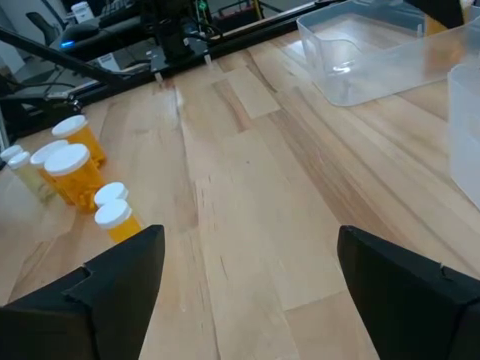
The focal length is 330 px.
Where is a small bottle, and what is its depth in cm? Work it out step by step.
Location: (114, 218)
Endpoints: (103, 229), (132, 211)
Size in pixels = √((132 - 103)² + (229 - 211)²) = 34 px
Real size ≈ 2.4 cm
Depth = focal length × real size / size in pixels = 330 × 2.4 / 34 = 23.3 cm
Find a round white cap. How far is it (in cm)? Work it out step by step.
Location: (74, 123)
Endpoints: (53, 134), (85, 118)
Size in pixels = √((85 - 53)² + (134 - 118)²) = 36 px
Real size ≈ 4.3 cm
Depth = focal length × real size / size in pixels = 330 × 4.3 / 36 = 39.4 cm
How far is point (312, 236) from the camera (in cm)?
24.9
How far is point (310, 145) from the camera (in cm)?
34.2
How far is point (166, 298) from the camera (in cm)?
24.2
